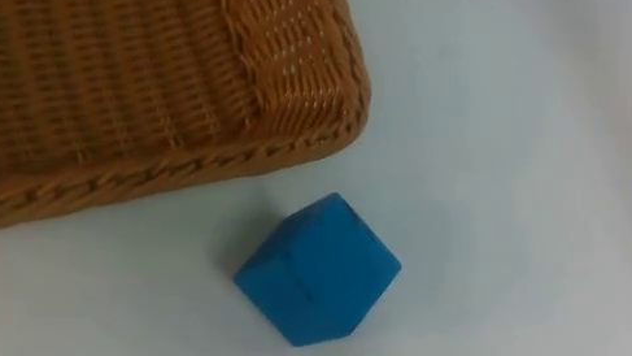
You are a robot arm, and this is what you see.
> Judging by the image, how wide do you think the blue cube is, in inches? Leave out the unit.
2.7
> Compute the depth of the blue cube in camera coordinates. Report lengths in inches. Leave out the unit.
14.1
